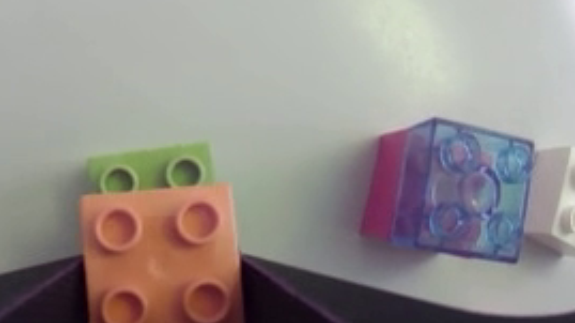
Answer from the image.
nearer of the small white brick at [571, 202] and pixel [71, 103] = Pixel [71, 103].
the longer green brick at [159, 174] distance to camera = 11cm.
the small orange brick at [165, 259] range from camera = 10cm.
